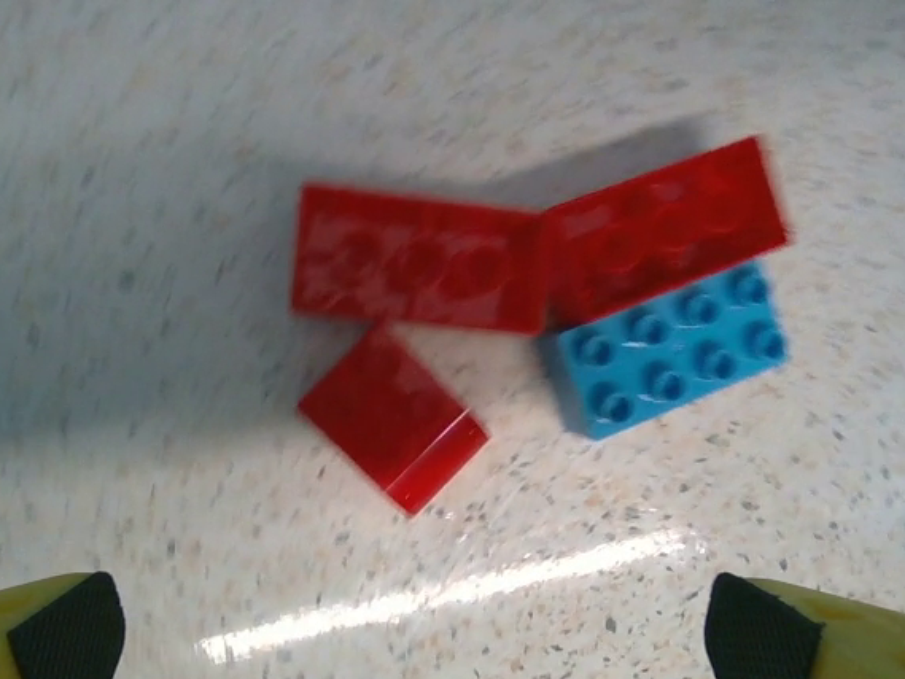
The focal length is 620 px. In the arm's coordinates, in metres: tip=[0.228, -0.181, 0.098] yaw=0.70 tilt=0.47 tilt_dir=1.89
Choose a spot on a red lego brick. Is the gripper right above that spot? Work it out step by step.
Red lego brick: pixel (379, 404)
Going straight down, the gripper lands at: (360, 488)
Error right in the picture ≈ 0.003 m
Error up in the picture ≈ 0.026 m
Picture right, in the arm's axes = (cos(yaw), sin(yaw)) = (cos(0.70), sin(0.70)) = (0.765, 0.644)
Picture up, in the arm's axes = (-sin(yaw), cos(yaw)) = (-0.644, 0.765)
Move = error right · picture right + error up · picture up = 0.003 · (0.765, 0.644) + 0.026 · (-0.644, 0.765) = (-0.014, 0.022) m
New position = tip + move = (0.228, -0.181) + (-0.014, 0.022) = (0.214, -0.159) m
Distance to move = √((-0.014)² + 0.022²) = 0.026 m
Lined up (within 0.02 m)? 0.026 ≥ 0.02, so no
